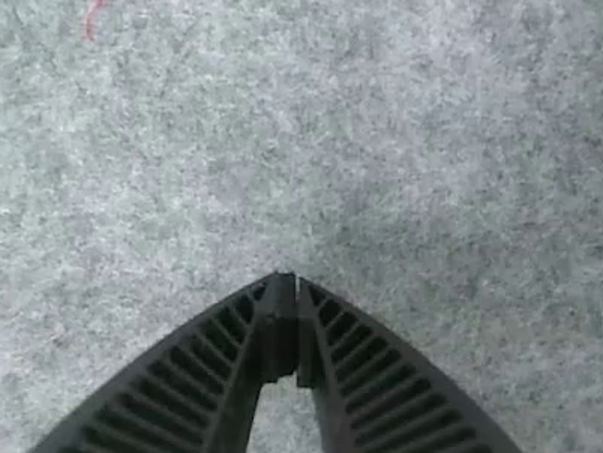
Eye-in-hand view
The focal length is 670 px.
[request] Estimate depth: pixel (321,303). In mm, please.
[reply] 119 mm
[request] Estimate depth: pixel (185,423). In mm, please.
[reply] 91 mm
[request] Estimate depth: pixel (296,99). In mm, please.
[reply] 139 mm
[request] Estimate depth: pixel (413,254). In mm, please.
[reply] 135 mm
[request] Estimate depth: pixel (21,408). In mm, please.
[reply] 142 mm
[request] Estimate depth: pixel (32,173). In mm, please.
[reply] 144 mm
